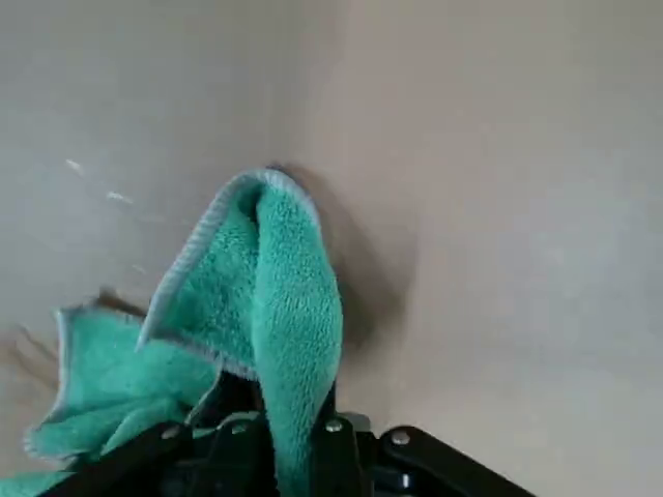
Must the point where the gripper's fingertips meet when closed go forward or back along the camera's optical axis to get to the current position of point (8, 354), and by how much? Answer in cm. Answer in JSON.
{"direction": "forward", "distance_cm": 2.5}

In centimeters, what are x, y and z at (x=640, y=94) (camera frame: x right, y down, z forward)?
(8.6, -4.4, 11.2)

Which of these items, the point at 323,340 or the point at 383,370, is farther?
the point at 383,370

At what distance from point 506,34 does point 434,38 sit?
0.020 metres

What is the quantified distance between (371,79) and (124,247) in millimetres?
110

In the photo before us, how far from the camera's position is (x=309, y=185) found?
0.444 ft

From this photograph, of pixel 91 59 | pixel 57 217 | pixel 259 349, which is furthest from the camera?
pixel 57 217

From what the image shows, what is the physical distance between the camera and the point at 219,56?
12.7 cm

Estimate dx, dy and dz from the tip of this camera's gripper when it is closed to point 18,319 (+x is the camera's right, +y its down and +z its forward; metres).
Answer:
(-0.129, -0.024, 0.018)

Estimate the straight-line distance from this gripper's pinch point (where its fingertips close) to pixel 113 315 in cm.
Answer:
8.3

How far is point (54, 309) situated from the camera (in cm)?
16.9

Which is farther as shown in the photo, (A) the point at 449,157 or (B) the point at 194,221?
(B) the point at 194,221

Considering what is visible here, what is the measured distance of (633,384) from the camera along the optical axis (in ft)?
0.450

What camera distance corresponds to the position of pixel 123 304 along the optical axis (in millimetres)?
162

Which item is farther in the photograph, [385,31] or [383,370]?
[383,370]

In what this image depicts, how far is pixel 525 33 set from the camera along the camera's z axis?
0.112 m

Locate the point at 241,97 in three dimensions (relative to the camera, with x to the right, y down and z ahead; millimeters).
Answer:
(-30, -50, 130)

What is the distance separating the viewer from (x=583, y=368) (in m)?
0.138

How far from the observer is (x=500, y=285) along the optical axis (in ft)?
0.442

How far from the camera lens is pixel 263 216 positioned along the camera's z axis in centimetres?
12.8

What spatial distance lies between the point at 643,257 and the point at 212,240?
0.139 meters

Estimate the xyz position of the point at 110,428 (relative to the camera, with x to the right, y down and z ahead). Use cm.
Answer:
(-8.1, 6.5, 14.5)

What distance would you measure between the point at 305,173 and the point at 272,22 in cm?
4.7

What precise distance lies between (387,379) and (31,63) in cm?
17.0

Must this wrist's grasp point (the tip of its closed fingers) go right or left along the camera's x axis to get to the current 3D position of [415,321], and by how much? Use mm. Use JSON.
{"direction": "right", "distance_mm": 38}

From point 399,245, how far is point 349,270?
20 mm

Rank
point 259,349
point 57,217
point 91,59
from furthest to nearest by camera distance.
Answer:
point 57,217 → point 91,59 → point 259,349
